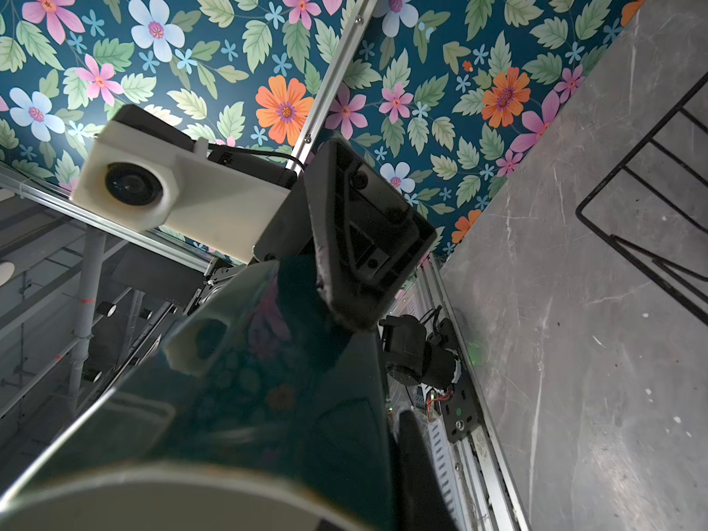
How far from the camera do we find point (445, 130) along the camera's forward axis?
61.1 cm

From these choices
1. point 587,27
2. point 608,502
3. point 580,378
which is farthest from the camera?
point 587,27

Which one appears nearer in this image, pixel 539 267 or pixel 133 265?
pixel 539 267

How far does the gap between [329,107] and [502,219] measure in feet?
1.274

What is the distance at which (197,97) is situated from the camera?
0.608 meters

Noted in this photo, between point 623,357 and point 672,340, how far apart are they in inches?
1.76

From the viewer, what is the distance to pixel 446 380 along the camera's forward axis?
0.478 metres

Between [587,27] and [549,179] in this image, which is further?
[587,27]

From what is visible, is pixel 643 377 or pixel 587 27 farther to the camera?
pixel 587 27

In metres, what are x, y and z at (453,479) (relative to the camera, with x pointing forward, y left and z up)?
(0.418, -0.143, -0.285)

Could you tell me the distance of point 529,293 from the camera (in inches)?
16.71

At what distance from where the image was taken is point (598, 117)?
1.388 ft

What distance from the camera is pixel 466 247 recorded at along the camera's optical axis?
2.037 ft

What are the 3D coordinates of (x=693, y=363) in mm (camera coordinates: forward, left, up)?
(232, -297, -81)

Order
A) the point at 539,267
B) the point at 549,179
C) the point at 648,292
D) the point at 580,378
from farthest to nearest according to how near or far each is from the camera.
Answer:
the point at 549,179, the point at 539,267, the point at 580,378, the point at 648,292

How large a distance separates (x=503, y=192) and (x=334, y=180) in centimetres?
56.4

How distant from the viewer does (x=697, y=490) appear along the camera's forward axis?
207mm

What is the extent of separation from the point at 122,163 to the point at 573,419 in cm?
42.6

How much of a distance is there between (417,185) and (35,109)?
77.8cm

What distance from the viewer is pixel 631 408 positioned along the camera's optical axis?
26.2 centimetres

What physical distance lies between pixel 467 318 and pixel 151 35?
744 mm

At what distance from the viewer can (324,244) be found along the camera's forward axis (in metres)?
0.095

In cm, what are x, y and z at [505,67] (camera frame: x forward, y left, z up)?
(54.5, -29.7, 36.5)
